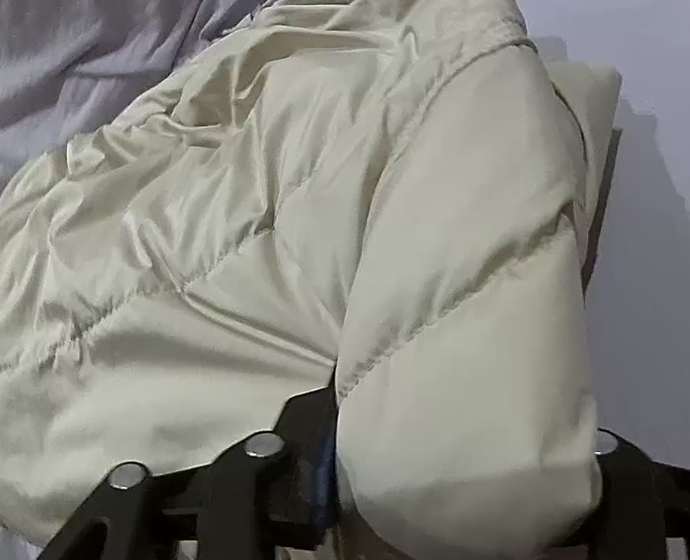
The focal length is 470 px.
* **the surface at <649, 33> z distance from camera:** 0.180 m
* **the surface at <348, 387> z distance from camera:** 0.096 m
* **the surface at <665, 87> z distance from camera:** 0.164 m
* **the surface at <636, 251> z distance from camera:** 0.147 m
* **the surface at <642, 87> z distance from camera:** 0.170 m
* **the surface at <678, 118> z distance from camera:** 0.156 m
